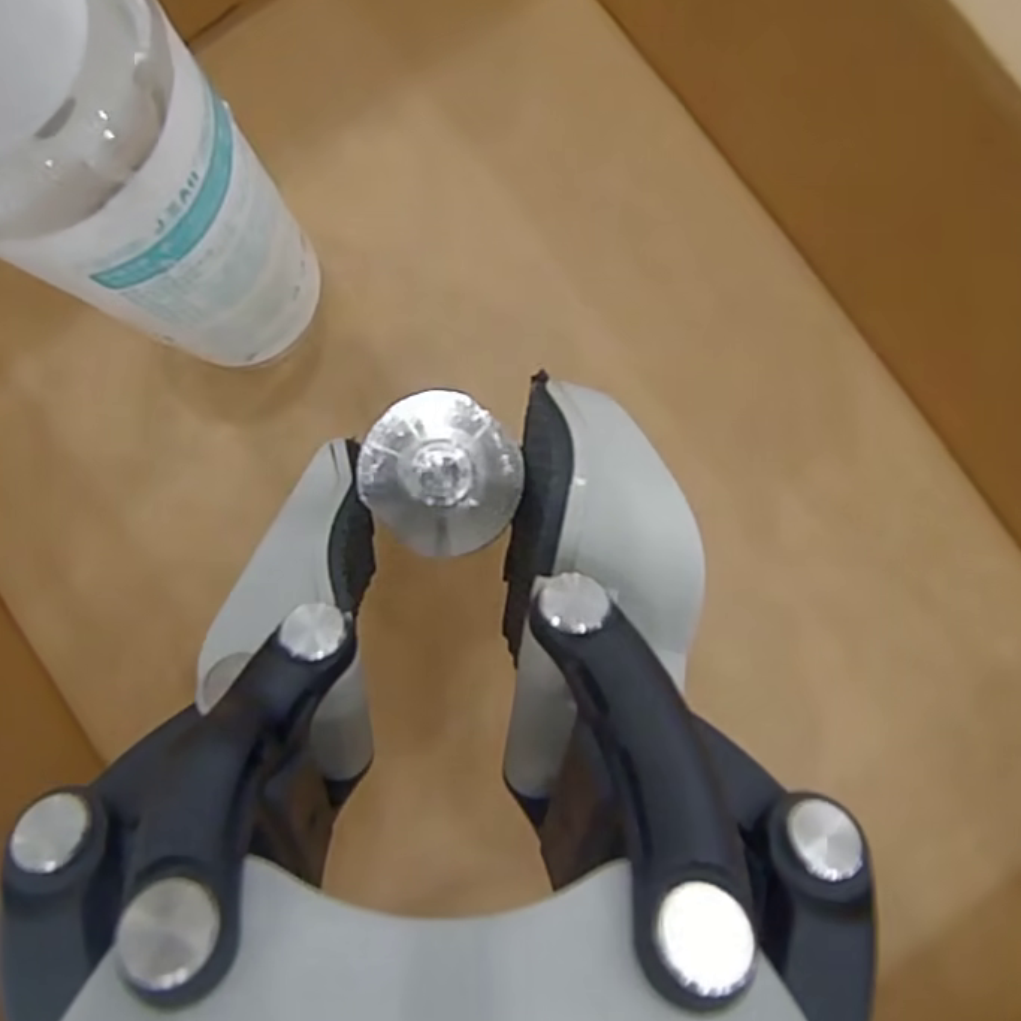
Someone behind the camera is looking at the bottle at column 18, row 91. Which way should they turn their head to see the smaller silver cylinder at column 443, row 474, right or left?
right

Suppose the photo is turned upside down. Does the bottle at column 18, row 91 end up nearer the bottom than the smaller silver cylinder at column 443, row 474?
yes

Is the pixel column number of the bottle at column 18, row 91 lower than that of the image's centre column?
yes

Subtracting the camera distance of the bottle at column 18, row 91 from that of the smaller silver cylinder at column 443, row 474, is the result negative or positive?
positive

Which would a tape measure from the camera show a bigger reading for, the bottle at column 18, row 91 or the smaller silver cylinder at column 443, row 474?
the smaller silver cylinder

